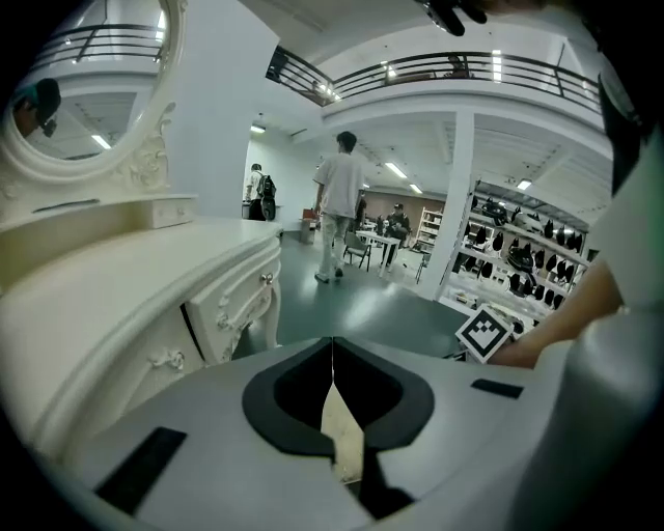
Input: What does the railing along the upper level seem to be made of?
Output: The railing seems to be made of dark-painted metal.
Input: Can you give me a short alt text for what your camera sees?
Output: A wide-angle view past a gripper shows an ornate cream dresser with a mirror, and people in a large room with a railed balcony above.
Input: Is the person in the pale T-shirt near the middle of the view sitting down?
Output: No, they're upright.
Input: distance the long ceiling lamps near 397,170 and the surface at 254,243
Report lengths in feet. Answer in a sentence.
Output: The distance is about 16.0 feet.
